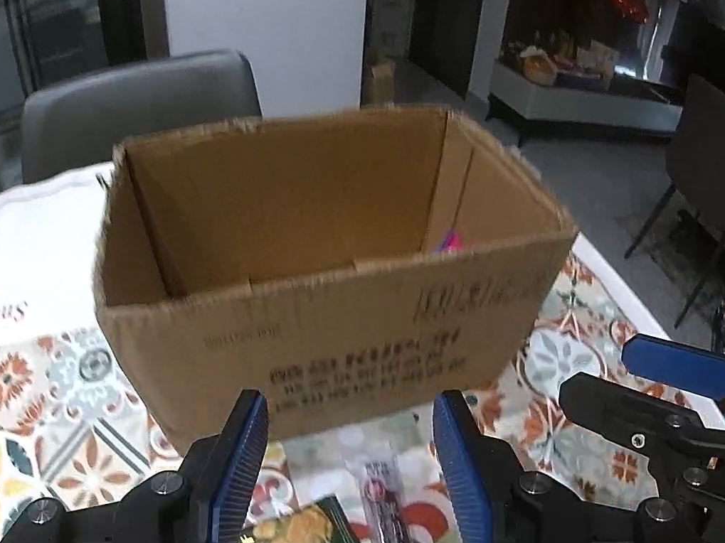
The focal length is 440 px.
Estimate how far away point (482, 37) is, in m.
2.256
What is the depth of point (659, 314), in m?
1.351
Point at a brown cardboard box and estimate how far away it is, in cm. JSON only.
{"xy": [270, 257], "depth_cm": 34.1}
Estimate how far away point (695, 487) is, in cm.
6.7
